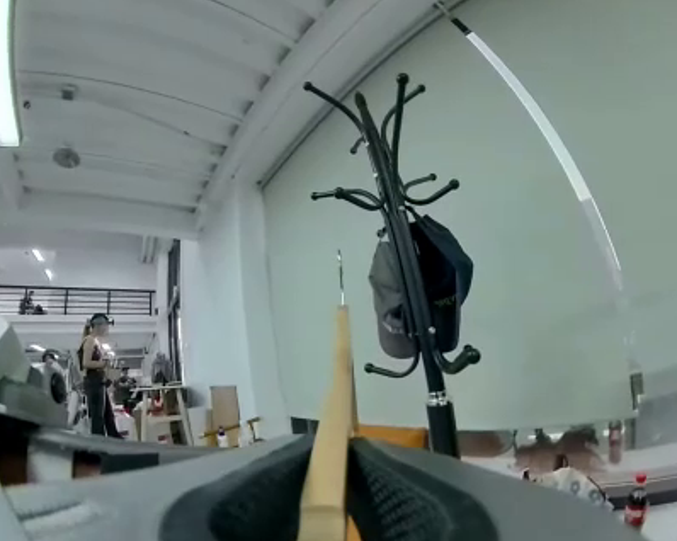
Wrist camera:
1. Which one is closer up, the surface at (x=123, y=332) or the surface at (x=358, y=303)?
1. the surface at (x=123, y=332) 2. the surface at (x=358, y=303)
2. the surface at (x=358, y=303)
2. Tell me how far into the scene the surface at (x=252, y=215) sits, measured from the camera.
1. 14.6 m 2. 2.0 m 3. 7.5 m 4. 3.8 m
2. 2.0 m
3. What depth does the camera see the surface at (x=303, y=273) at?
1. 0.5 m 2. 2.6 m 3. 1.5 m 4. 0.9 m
3. 1.5 m
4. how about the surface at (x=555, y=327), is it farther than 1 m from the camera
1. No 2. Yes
1. No
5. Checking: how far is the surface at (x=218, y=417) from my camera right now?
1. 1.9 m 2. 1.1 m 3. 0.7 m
1. 1.9 m
